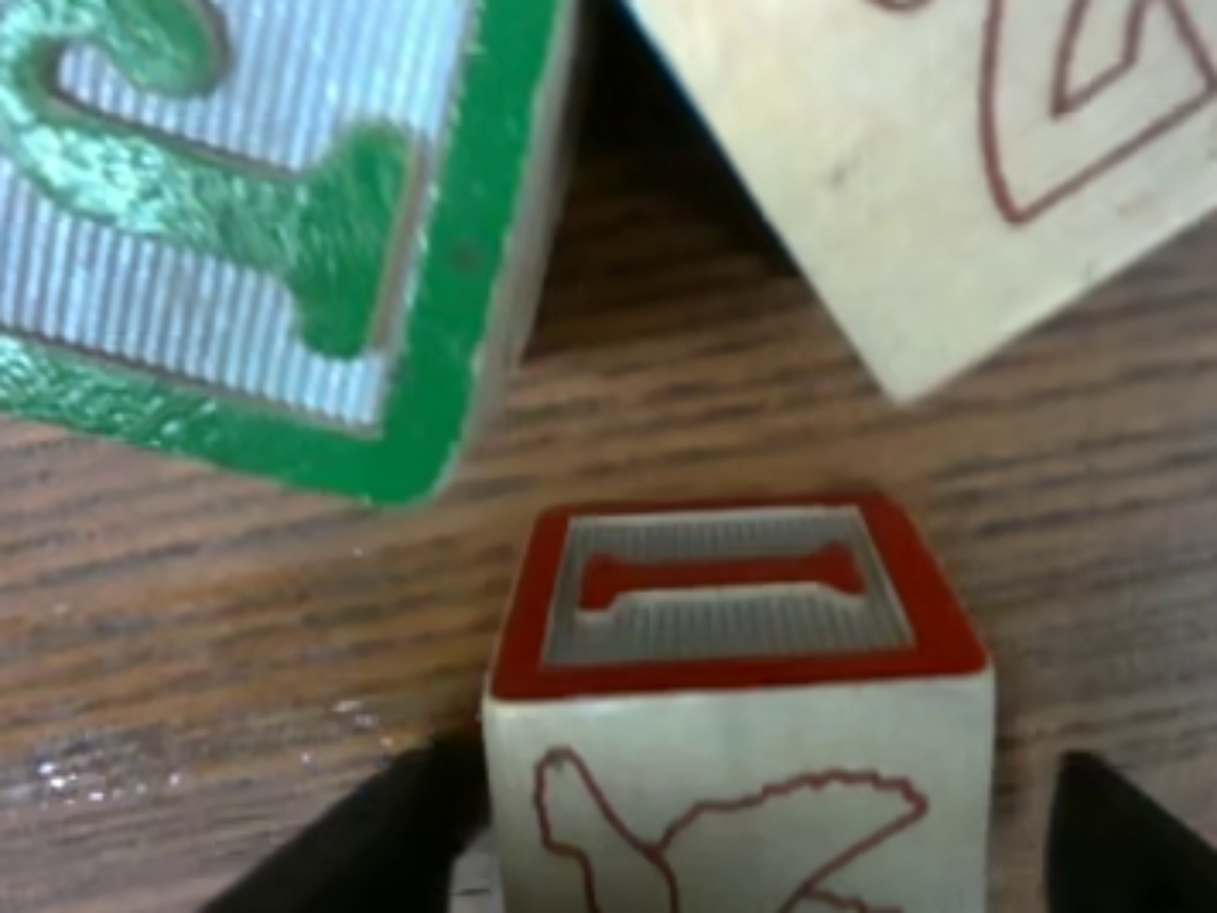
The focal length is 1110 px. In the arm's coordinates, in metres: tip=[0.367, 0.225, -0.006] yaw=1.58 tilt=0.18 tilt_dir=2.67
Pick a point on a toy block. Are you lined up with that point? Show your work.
Toy block: at (798, 808)
Going straight down, the gripper lands at: (749, 804)
Offset right in the image ≈ 0.001 m
Offset up in the image ≈ 0.014 m
Image right, in the arm's axes = (cos(yaw), sin(yaw)) = (cos(1.58), sin(1.58)) = (-0.009, 1.000)
Image up, in the arm's axes = (-sin(yaw), cos(yaw)) = (-1.000, -0.009)
Move = offset right × image right + offset up × image up = 0.001 × (-0.009, 1.000) + 0.014 × (-1.000, -0.009) = (-0.014, 0.001) m
Goal = tip + move = (0.367, 0.225) + (-0.014, 0.001) = (0.353, 0.226) m
Distance to move = √((-0.014)² + 0.001²) = 0.014 m
Lined up (within 0.02 m)? 0.014 < 0.02, so yes
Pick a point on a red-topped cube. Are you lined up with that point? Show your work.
Red-topped cube: at (736, 606)
Going straight down, the gripper lands at: (749, 804)
Offset right in the image ≈ -0.002 m
Offset up in the image ≈ 0.024 m
Image right, in the arm's axes = (cos(yaw), sin(yaw)) = (cos(1.58), sin(1.58)) = (-0.009, 1.000)
Image up, in the arm's axes = (-sin(yaw), cos(yaw)) = (-1.000, -0.009)
Move = offset right × image right + offset up × image up = -0.002 × (-0.009, 1.000) + 0.024 × (-1.000, -0.009) = (-0.024, -0.002) m
Goal = tip + move = (0.367, 0.225) + (-0.024, -0.002) = (0.343, 0.223) m
Distance to move = √((-0.024)² + (-0.002)²) = 0.024 m
Lined up (within 0.02 m)? 0.024 ≥ 0.02, so no
